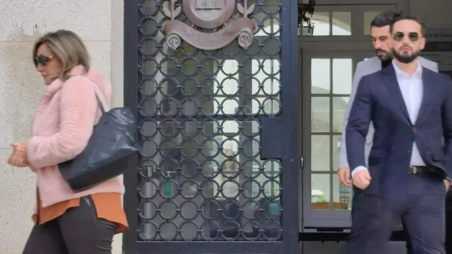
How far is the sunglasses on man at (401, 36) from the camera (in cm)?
243.4
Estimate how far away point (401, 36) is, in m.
2.409
